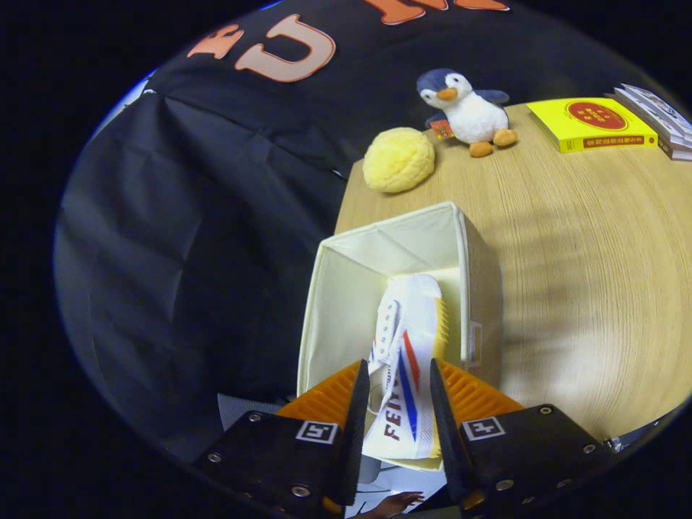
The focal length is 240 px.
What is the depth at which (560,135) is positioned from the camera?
217 mm

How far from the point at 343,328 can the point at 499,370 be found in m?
0.215

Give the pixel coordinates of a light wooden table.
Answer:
[610, 288]

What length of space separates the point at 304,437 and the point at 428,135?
68.7 centimetres

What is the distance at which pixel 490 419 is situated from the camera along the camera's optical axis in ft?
0.178

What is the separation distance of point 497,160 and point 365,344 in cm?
44.2

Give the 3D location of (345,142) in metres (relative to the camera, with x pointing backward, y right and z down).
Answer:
(-0.847, -0.025, -0.537)

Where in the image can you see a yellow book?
[592, 124]

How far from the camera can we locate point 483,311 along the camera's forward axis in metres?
0.180

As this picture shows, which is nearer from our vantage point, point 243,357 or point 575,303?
point 575,303

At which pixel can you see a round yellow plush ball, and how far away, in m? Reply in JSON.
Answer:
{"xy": [398, 160], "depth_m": 0.409}

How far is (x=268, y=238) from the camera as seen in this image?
0.881 metres

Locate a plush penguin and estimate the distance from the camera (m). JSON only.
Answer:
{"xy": [468, 112], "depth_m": 0.309}

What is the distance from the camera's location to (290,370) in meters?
0.889

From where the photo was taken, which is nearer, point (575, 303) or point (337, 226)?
point (575, 303)

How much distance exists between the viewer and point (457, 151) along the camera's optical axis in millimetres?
421

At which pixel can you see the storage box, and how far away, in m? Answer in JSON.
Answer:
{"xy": [340, 288], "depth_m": 0.314}

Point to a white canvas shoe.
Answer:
[407, 339]

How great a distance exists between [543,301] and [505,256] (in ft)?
0.312

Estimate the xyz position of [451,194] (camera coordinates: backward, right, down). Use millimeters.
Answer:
(-398, 193, -144)

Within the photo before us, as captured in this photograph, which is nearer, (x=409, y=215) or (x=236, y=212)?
(x=409, y=215)

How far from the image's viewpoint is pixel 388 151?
0.411 m

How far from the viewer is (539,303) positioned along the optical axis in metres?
0.221
